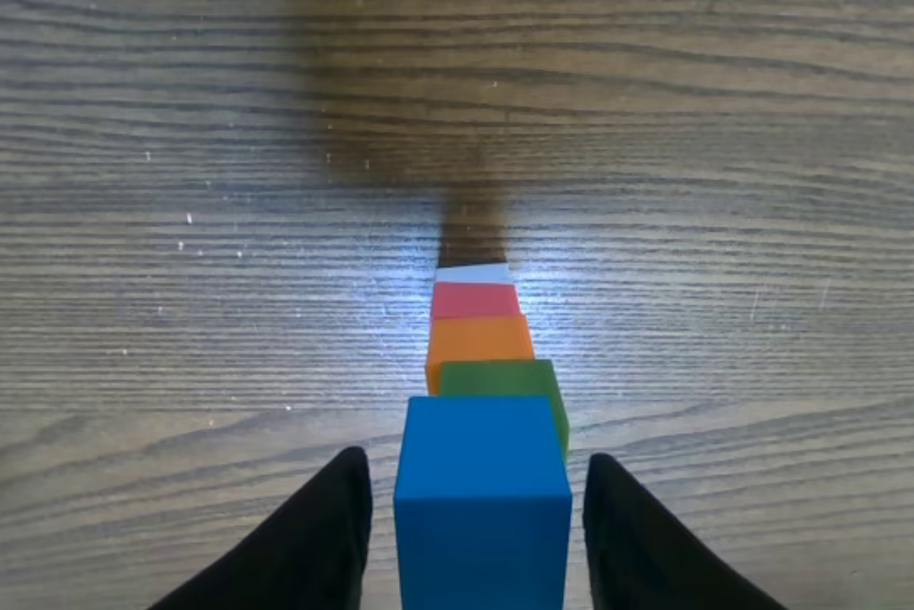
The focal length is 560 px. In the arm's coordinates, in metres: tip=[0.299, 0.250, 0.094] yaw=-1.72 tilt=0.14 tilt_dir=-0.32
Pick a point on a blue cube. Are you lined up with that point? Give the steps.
Blue cube: at (483, 492)
Where the gripper would land: (476, 481)
Gap right in the image: about 0.000 m
Gap up in the image: about 0.011 m
Image right, in the arm's axes = (cos(yaw), sin(yaw)) = (cos(-1.72), sin(-1.72)) = (-0.149, -0.989)
Image up, in the arm's axes = (-sin(yaw), cos(yaw)) = (0.989, -0.149)
Move = gap right * image right + gap up * image up = 0.000 * (-0.149, -0.989) + 0.011 * (0.989, -0.149) = (0.011, -0.002) m
Target = tip + move = (0.299, 0.250) + (0.011, -0.002) = (0.310, 0.248) m
Distance to move = sqrt(0.011^2 + (-0.002)^2) = 0.011 m
Lined up (within 0.02 m)? 0.011 < 0.02, so yes
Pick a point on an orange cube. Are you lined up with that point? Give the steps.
Orange cube: at (495, 336)
Where the gripper would land: (476, 481)
Gap right in the image: about 0.005 m
Gap up in the image: about 0.007 m
Image right, in the arm's axes = (cos(yaw), sin(yaw)) = (cos(-1.72), sin(-1.72)) = (-0.149, -0.989)
Image up, in the arm's axes = (-sin(yaw), cos(yaw)) = (0.989, -0.149)
Move = gap right * image right + gap up * image up = 0.005 * (-0.149, -0.989) + 0.007 * (0.989, -0.149) = (0.006, -0.006) m
Target = tip + move = (0.299, 0.250) + (0.006, -0.006) = (0.305, 0.244) m
Distance to move = sqrt(0.006^2 + (-0.006)^2) = 0.008 m
Lined up (within 0.02 m)? 0.008 < 0.02, so yes
